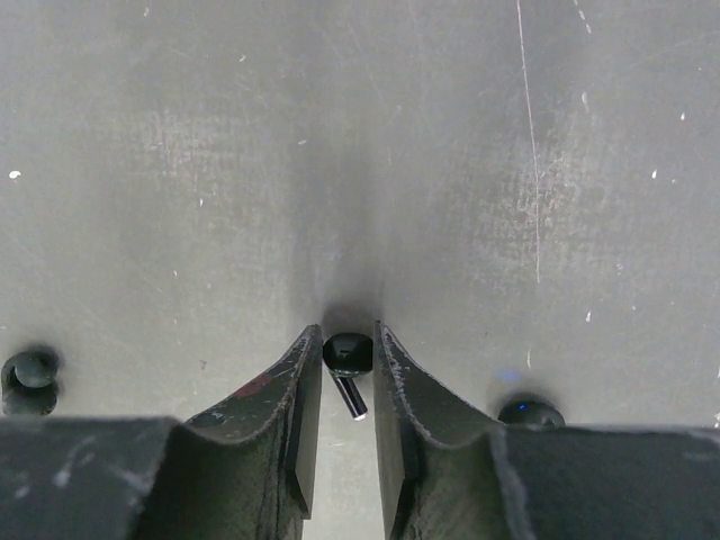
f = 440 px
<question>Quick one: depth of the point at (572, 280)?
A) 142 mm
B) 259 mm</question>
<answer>A</answer>
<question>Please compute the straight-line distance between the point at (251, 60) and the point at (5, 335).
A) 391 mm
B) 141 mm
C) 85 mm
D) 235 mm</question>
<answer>B</answer>
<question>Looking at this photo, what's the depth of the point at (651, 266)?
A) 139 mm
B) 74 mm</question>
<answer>A</answer>
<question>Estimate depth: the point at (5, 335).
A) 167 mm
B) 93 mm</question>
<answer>A</answer>
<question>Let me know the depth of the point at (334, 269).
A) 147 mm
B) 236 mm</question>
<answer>A</answer>
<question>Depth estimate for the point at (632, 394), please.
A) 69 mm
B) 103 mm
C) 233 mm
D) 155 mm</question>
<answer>D</answer>
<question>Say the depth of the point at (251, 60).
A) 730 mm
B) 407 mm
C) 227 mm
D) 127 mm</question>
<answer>D</answer>
